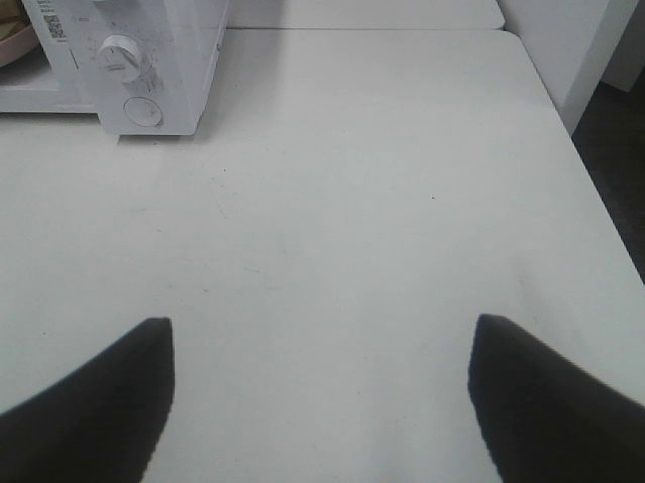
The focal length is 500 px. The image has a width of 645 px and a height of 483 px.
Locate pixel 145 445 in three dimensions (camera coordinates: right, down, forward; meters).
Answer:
(-0.035, 0.041, 0.103)

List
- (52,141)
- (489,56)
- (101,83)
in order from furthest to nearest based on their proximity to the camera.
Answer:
(489,56), (52,141), (101,83)

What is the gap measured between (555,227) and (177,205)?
353 millimetres

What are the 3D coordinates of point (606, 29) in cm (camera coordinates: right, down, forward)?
(28.4, -21.2, 50.1)

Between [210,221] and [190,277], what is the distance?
63mm

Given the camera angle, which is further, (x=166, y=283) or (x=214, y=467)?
(x=166, y=283)

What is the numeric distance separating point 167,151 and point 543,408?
0.495 meters

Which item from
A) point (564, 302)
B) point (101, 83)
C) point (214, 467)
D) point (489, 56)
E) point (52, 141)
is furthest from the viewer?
point (489, 56)

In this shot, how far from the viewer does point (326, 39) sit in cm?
66.3

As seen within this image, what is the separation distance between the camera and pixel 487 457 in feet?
1.123

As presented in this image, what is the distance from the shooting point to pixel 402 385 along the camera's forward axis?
372mm

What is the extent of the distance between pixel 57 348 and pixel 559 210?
1.469ft

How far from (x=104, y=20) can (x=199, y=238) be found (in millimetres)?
199

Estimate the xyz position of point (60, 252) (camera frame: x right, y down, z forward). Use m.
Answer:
(-0.228, 0.009, 0.444)

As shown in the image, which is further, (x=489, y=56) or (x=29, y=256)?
(x=489, y=56)

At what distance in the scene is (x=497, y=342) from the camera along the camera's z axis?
4.18 inches

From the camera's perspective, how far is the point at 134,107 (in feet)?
1.602

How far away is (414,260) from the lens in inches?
17.34

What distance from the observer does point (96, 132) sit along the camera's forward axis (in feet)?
1.784

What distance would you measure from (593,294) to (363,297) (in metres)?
0.188

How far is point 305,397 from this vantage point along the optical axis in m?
0.366

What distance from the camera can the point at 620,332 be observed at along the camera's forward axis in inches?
15.73

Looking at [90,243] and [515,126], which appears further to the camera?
[515,126]
